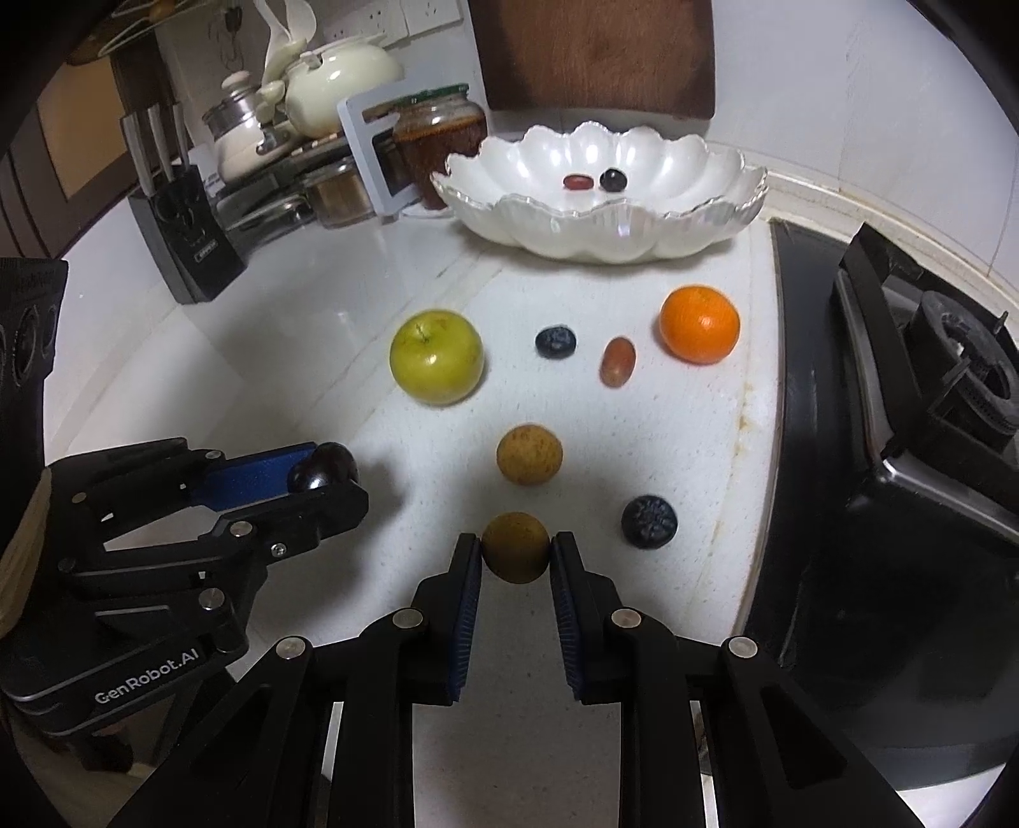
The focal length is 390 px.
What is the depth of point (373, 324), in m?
0.27
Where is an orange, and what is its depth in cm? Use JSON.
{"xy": [698, 323], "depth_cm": 17.9}
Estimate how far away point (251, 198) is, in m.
0.50
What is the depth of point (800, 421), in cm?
16.2
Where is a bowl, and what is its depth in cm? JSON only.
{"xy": [688, 197], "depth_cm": 30.7}
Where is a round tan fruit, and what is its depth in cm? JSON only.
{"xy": [528, 455], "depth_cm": 15.8}
